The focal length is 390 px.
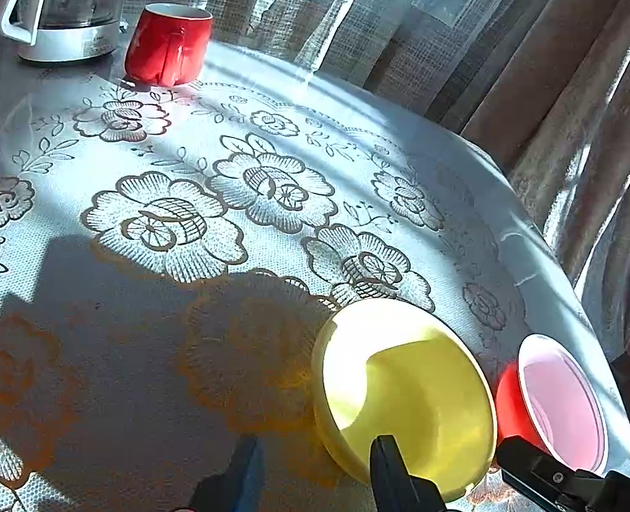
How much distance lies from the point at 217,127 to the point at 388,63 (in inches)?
27.30

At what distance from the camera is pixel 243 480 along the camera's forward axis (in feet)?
0.279

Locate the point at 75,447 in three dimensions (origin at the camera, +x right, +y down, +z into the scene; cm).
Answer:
(-10.9, 7.9, 13.5)

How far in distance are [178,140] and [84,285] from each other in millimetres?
179

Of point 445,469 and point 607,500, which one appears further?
point 445,469

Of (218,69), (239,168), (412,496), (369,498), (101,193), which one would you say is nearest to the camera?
(412,496)

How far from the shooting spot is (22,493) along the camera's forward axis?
0.109 metres

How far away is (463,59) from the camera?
2.829ft

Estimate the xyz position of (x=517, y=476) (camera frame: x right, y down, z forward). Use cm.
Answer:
(9.8, 9.9, 14.5)

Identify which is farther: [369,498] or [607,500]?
[369,498]

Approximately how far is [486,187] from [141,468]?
0.625 meters

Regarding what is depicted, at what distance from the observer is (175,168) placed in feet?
0.977

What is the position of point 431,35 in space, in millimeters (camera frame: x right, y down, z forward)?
(282, -568, 840)

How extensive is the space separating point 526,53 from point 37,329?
982 mm

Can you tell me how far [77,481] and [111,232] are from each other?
0.154 m

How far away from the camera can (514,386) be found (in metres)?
0.223

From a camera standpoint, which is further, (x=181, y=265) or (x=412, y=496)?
(x=181, y=265)

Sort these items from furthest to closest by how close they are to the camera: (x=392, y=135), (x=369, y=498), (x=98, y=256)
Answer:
(x=392, y=135)
(x=98, y=256)
(x=369, y=498)

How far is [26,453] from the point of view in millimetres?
122

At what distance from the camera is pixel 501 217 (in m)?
0.541

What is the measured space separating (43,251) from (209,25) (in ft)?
1.028

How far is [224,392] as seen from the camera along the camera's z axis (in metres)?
0.188

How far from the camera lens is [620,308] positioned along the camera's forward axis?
3.504ft
